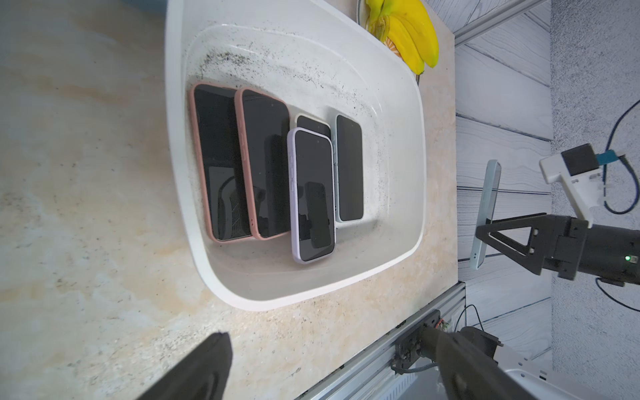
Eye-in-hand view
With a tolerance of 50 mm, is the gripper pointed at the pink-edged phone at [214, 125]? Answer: no
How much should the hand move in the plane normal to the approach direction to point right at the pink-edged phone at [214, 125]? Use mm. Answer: 104 mm left, 58 mm up
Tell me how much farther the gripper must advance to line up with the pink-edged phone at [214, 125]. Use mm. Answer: 156 mm
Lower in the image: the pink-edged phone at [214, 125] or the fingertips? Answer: the fingertips
